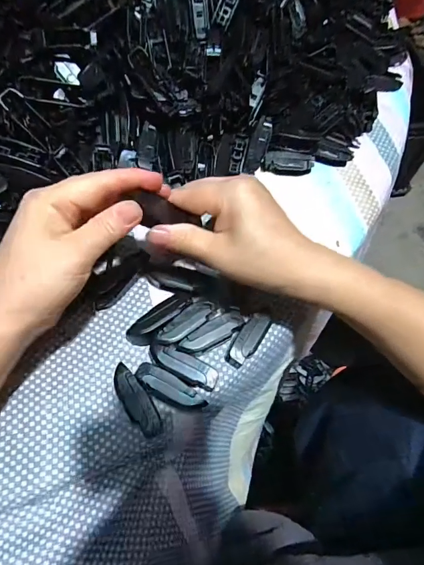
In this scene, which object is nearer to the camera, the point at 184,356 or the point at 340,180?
the point at 184,356

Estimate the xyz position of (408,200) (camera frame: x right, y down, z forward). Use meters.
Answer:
(0.707, -0.295, 1.378)

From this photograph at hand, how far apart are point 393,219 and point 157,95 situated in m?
1.289

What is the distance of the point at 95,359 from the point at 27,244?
11.6 centimetres

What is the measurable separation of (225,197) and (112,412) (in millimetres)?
172

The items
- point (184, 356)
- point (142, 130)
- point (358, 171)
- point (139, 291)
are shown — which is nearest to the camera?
point (184, 356)

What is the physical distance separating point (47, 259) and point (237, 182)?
12.3 cm

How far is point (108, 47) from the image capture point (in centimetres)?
32.9

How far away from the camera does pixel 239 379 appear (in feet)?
0.973

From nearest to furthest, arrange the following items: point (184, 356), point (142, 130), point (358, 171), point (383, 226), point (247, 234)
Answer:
point (247, 234)
point (184, 356)
point (142, 130)
point (358, 171)
point (383, 226)

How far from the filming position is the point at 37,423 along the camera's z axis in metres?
0.272

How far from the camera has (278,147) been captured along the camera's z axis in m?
0.371

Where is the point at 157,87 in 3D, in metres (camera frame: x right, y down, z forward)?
(-0.048, -0.173, 0.339)

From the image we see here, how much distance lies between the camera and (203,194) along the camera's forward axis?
0.248 metres

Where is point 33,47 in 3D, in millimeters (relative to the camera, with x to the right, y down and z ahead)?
(-142, -187, 304)

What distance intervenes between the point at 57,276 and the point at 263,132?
0.242 m

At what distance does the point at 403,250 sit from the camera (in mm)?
1401

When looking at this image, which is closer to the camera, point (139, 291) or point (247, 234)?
point (247, 234)

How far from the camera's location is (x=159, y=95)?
1.101ft

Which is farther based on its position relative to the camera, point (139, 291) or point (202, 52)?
point (202, 52)

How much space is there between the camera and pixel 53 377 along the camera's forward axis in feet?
0.943

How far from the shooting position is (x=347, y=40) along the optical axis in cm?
39.5

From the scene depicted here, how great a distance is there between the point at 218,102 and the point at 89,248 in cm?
20.1
